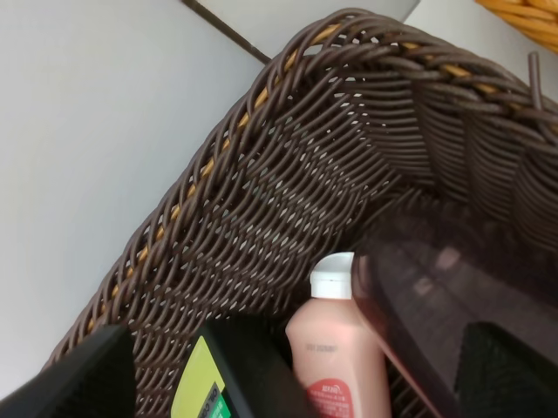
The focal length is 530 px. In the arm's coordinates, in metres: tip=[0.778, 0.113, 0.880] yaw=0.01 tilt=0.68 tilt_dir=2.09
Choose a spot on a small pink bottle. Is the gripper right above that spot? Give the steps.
Small pink bottle: at (336, 357)
Spot straight below the gripper: (385, 324)
Gap right in the image ≈ -0.020 m
Gap up in the image ≈ -0.014 m
Image right, in the arm's axes = (cos(yaw), sin(yaw)) = (cos(0.01), sin(0.01)) = (1.000, 0.010)
Image up, in the arm's axes = (-sin(yaw), cos(yaw)) = (-0.010, 1.000)
Move = gap right * image right + gap up * image up = -0.020 * (1.000, 0.010) + (-0.014) * (-0.010, 1.000) = (-0.020, -0.014) m
Target = tip + move = (0.778, 0.113) + (-0.020, -0.014) = (0.758, 0.099) m
Distance to move = sqrt((-0.020)^2 + (-0.014)^2) = 0.024 m
Lined up (within 0.02 m)? 0.024 >= 0.02, so no
